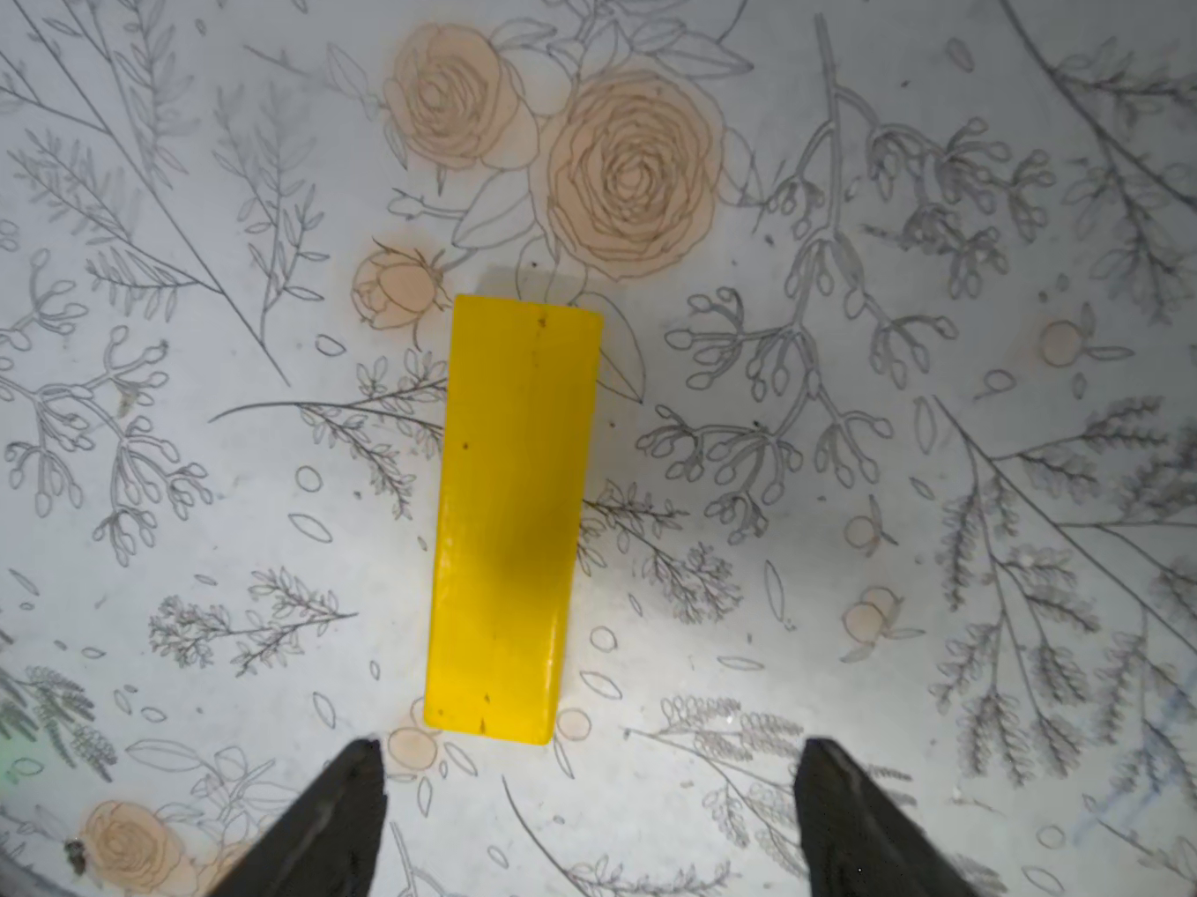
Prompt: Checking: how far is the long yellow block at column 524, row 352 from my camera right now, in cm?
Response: about 11.9 centimetres

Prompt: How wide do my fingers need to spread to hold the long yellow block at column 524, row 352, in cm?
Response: about 3.0 centimetres

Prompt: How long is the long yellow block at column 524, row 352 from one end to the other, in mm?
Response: about 89 millimetres

